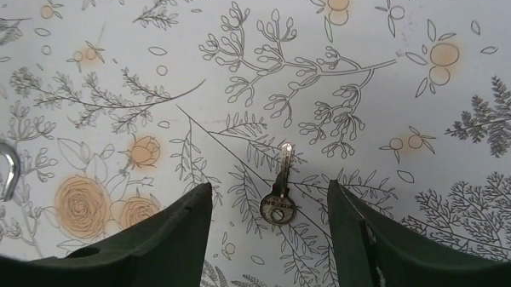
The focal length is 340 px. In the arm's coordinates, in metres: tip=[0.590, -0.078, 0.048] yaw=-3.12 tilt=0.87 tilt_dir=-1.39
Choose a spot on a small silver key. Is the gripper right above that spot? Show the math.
Small silver key: pixel (279, 203)
Where the gripper would land: (280, 183)
Offset right in the image ≈ 0.000 m
Offset up in the image ≈ -0.010 m
Image right, in the arm's axes = (cos(yaw), sin(yaw)) = (cos(-3.12), sin(-3.12)) = (-1.000, -0.022)
Image up, in the arm's axes = (-sin(yaw), cos(yaw)) = (0.022, -1.000)
Move = offset right × image right + offset up × image up = 0.000 × (-1.000, -0.022) + (-0.010) × (0.022, -1.000) = (0.000, 0.010) m
Goal = tip + move = (0.590, -0.078) + (0.000, 0.010) = (0.590, -0.068) m
Distance to move = √(0.000² + 0.010²) = 0.010 m
Lined up (within 0.02 m)? 0.010 < 0.02, so yes
